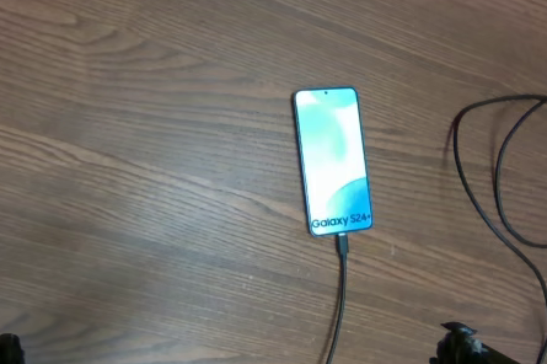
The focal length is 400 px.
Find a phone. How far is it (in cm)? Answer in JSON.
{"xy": [336, 185], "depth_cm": 43.0}
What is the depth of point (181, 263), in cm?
40.1
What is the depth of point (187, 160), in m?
0.404
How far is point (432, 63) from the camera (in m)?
0.470
